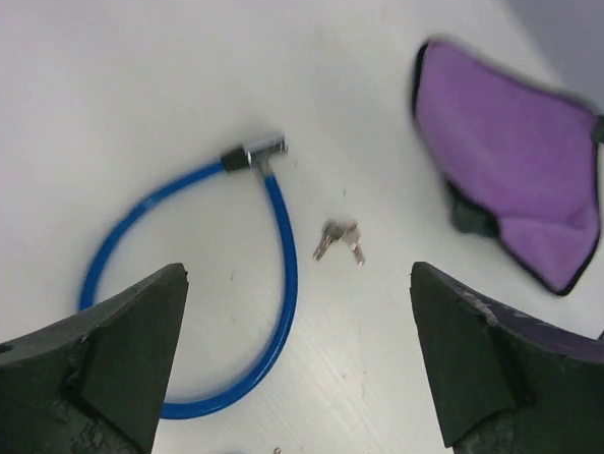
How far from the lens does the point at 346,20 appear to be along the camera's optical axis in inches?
17.58

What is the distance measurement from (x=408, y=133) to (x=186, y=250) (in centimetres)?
26.7

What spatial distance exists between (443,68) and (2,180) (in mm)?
451

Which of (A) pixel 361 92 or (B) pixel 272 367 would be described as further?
(A) pixel 361 92

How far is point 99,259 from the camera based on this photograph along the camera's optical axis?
0.32 meters

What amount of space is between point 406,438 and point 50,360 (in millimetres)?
372

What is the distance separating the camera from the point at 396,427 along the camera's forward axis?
1.206 feet

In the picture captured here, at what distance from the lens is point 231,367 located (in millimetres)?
338

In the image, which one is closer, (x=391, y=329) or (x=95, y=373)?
(x=95, y=373)

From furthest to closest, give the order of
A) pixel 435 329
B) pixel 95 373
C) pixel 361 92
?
pixel 361 92 > pixel 435 329 > pixel 95 373

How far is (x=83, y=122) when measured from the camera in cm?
34.4

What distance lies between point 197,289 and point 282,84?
22.1 centimetres

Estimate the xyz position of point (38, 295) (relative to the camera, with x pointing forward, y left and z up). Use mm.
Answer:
(308, 206, -54)

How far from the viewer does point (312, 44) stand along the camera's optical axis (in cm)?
42.7

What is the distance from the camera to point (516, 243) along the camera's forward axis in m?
0.42

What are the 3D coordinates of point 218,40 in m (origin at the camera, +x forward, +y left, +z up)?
(0.396, 0.085, 0.189)

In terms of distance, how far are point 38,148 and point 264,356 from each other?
260mm

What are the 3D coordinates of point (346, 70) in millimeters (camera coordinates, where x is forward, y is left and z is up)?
(432, -49, 172)

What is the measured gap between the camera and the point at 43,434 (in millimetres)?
69

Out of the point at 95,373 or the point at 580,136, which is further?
the point at 580,136

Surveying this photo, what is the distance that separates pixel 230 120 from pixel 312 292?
7.19 inches

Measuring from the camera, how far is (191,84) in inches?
14.92

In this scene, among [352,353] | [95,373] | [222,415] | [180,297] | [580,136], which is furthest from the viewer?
[580,136]
